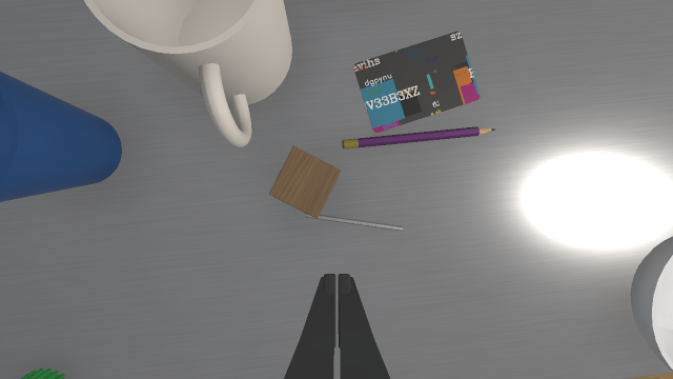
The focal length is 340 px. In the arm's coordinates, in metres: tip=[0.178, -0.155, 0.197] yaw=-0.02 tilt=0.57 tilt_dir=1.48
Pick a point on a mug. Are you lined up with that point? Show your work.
Mug: at (236, 53)
Going straight down, the gripper lands at: (329, 234)
Gap right in the picture ≈ -0.048 m
Gap up in the picture ≈ 0.102 m
Picture right, in the arm's axes = (cos(yaw), sin(yaw)) = (cos(-0.02), sin(-0.02)) = (1.000, -0.020)
Picture up, in the arm's axes = (-sin(yaw), cos(yaw)) = (0.020, 1.000)
Move = gap right × picture right + gap up × picture up = -0.048 × (1.000, -0.020) + 0.102 × (0.020, 1.000) = (-0.046, 0.103) m
Target = tip + move = (0.178, -0.155) + (-0.046, 0.103) = (0.132, -0.052) m
Length of the move = √((-0.046)² + 0.103²) = 0.113 m
Lined up (within 0.02 m)? 0.113 ≥ 0.02, so no
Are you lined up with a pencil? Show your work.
Pencil: at (414, 137)
Going straight down, the gripper lands at: (329, 234)
Gap right in the picture ≈ 0.063 m
Gap up in the picture ≈ 0.073 m
Picture right, in the arm's axes = (cos(yaw), sin(yaw)) = (cos(-0.02), sin(-0.02)) = (1.000, -0.020)
Picture up, in the arm's axes = (-sin(yaw), cos(yaw)) = (0.020, 1.000)
Move = gap right × picture right + gap up × picture up = 0.063 × (1.000, -0.020) + 0.073 × (0.020, 1.000) = (0.064, 0.072) m
Target = tip + move = (0.178, -0.155) + (0.064, 0.072) = (0.242, -0.083) m
Length of the move = √(0.064² + 0.072²) = 0.096 m
Lined up (within 0.02 m)? 0.096 ≥ 0.02, so no
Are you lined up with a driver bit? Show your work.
Driver bit: at (355, 222)
Going straight down, the gripper lands at: (329, 234)
Gap right in the picture ≈ 0.020 m
Gap up in the picture ≈ 0.009 m
Picture right, in the arm's axes = (cos(yaw), sin(yaw)) = (cos(-0.02), sin(-0.02)) = (1.000, -0.020)
Picture up, in the arm's axes = (-sin(yaw), cos(yaw)) = (0.020, 1.000)
Move = gap right × picture right + gap up × picture up = 0.020 × (1.000, -0.020) + 0.009 × (0.020, 1.000) = (0.020, 0.009) m
Target = tip + move = (0.178, -0.155) + (0.020, 0.009) = (0.198, -0.146) m
Length of the move = √(0.020² + 0.009²) = 0.022 m
Lined up (within 0.02 m)? 0.022 ≥ 0.02, so no
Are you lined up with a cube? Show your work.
Cube: at (305, 182)
Going straight down, the gripper lands at: (329, 234)
Gap right in the picture ≈ -0.017 m
Gap up in the picture ≈ 0.040 m
Picture right, in the arm's axes = (cos(yaw), sin(yaw)) = (cos(-0.02), sin(-0.02)) = (1.000, -0.020)
Picture up, in the arm's axes = (-sin(yaw), cos(yaw)) = (0.020, 1.000)
Move = gap right × picture right + gap up × picture up = -0.017 × (1.000, -0.020) + 0.040 × (0.020, 1.000) = (-0.016, 0.040) m
Target = tip + move = (0.178, -0.155) + (-0.016, 0.040) = (0.162, -0.115) m
Length of the move = √((-0.016)² + 0.040²) = 0.043 m
Lined up (within 0.02 m)? 0.043 ≥ 0.02, so no
